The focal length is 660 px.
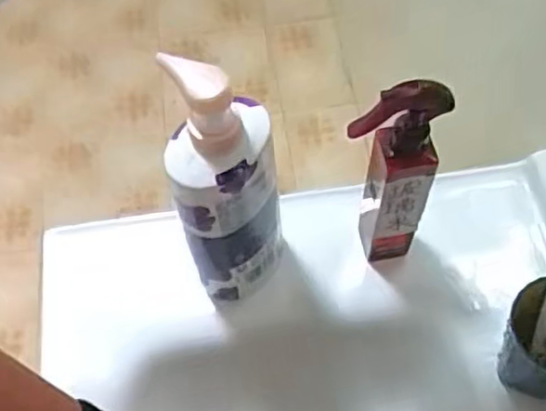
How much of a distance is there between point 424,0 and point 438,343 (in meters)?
1.383

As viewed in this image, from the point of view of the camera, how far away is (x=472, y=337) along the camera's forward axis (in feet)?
1.917

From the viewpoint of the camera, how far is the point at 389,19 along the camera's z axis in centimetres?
184.2

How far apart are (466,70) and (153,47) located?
87.5 centimetres

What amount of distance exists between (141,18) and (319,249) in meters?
1.319

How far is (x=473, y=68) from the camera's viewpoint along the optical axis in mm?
1884

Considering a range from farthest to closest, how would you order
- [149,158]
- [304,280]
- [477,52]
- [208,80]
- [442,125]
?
[442,125]
[477,52]
[149,158]
[304,280]
[208,80]

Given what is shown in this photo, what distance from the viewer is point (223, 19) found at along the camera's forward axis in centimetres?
186.5

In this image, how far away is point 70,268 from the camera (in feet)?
2.150

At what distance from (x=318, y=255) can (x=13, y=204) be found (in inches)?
46.07

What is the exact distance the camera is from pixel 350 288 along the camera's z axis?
0.654 meters

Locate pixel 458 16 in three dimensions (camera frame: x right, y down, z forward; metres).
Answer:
(0.492, -0.502, 1.778)

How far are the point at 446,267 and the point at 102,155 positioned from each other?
1214 mm

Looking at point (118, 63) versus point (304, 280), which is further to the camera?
point (118, 63)

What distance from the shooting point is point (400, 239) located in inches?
23.08

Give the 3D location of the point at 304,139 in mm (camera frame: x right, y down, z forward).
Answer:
(73, -156, 1558)

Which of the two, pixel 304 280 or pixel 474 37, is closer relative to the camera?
pixel 304 280

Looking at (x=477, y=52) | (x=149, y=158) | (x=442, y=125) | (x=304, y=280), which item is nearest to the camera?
(x=304, y=280)

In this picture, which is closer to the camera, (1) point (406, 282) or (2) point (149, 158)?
(1) point (406, 282)

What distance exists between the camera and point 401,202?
526 millimetres

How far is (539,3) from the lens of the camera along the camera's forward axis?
1.722 meters

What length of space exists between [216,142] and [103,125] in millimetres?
1334

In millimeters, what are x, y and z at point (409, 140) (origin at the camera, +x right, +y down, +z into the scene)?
(97, -46, 475)
